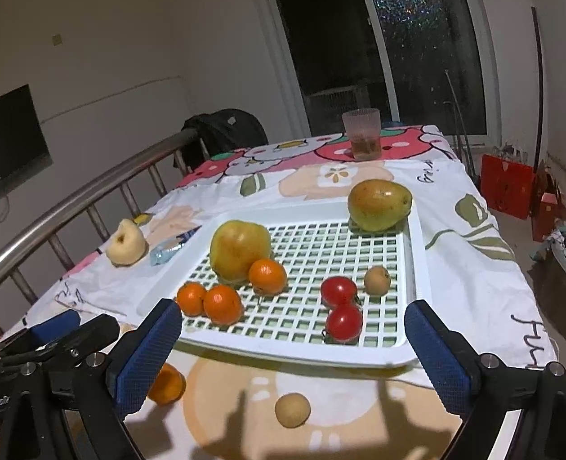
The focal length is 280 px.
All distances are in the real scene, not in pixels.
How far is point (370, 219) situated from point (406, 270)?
0.238 ft

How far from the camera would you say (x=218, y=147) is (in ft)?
3.355

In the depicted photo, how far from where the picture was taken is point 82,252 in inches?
55.13

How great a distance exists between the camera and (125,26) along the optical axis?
1.469m

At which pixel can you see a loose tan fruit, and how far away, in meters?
(292,410), 0.164 meters

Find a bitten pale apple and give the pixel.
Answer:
[126, 243]

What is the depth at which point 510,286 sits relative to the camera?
193 millimetres

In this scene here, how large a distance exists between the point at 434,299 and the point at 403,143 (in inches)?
20.41

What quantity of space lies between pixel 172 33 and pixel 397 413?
277.3 cm

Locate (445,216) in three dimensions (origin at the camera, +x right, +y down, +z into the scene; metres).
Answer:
(0.220, -0.018, 0.329)

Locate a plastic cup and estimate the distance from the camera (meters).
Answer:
(361,133), 0.561 meters

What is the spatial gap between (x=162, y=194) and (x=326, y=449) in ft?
2.836

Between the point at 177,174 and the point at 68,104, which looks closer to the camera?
the point at 68,104

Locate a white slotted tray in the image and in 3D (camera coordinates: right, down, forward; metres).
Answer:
(411, 247), at (0.127, 0.017, 0.253)

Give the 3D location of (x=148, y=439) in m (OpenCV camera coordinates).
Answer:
(-0.119, 0.184, 0.169)

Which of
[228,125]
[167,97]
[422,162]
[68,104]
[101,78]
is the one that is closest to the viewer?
[422,162]

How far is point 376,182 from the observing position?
0.305 m

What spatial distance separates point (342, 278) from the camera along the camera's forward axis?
0.239 meters

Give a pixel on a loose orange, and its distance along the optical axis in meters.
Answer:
(165, 384), 0.197 meters

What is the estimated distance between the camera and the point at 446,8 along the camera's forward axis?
1167mm

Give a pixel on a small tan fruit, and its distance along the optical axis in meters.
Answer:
[377,279], 0.233 meters

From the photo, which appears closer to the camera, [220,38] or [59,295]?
[59,295]

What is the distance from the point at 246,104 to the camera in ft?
6.783
